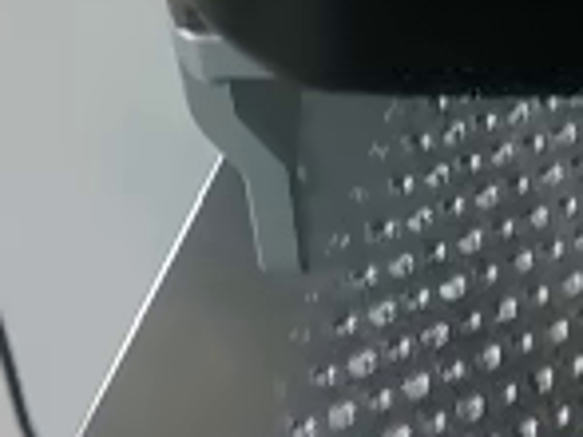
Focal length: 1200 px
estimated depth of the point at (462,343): 41.3 centimetres
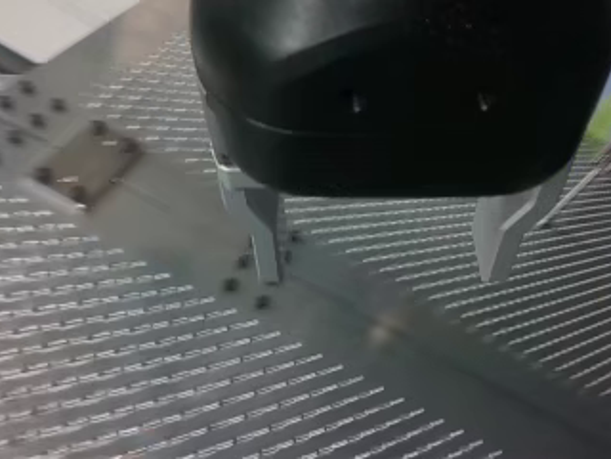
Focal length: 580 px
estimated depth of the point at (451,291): 60.0 centimetres
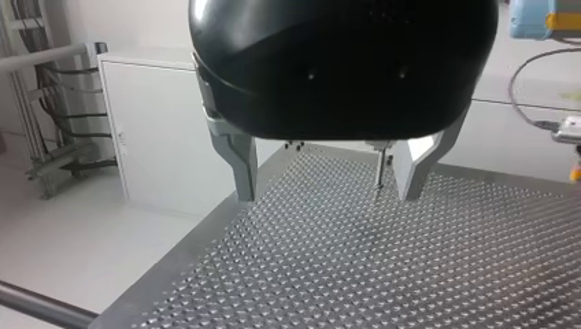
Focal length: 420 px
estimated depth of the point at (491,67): 147.8 centimetres
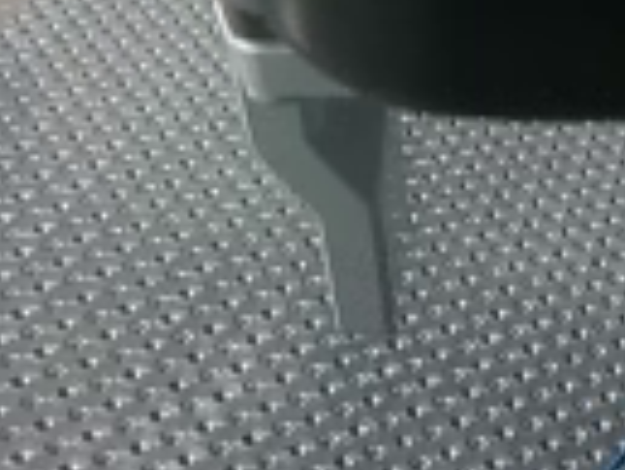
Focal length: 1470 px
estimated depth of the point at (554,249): 74.1 centimetres
